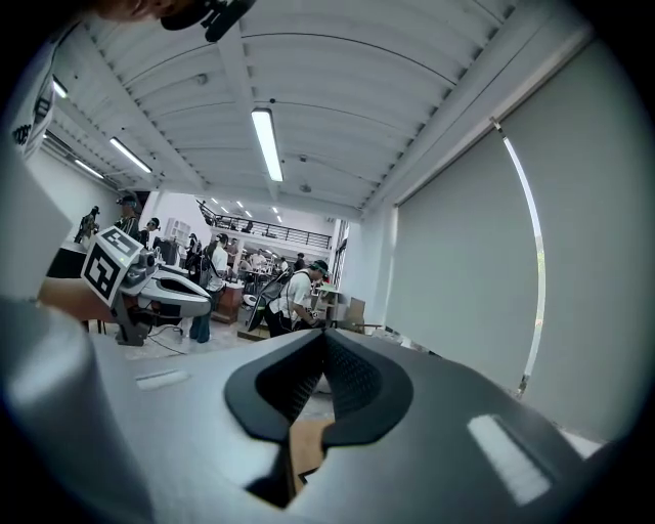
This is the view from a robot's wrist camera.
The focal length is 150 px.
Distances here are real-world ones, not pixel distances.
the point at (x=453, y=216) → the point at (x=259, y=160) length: 2.76 meters
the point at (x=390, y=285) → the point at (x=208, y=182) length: 4.51 meters
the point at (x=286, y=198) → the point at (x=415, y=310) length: 3.19 meters
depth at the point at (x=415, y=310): 1.48 meters
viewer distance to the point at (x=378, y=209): 2.64 meters
